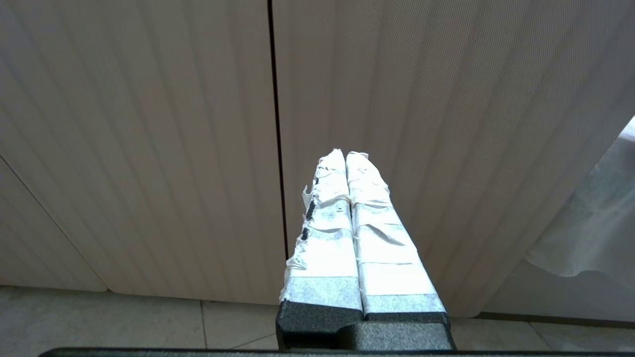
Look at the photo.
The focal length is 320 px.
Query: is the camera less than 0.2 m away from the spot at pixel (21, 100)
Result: No
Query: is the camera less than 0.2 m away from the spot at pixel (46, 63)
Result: No
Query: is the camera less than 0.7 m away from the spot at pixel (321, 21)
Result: Yes
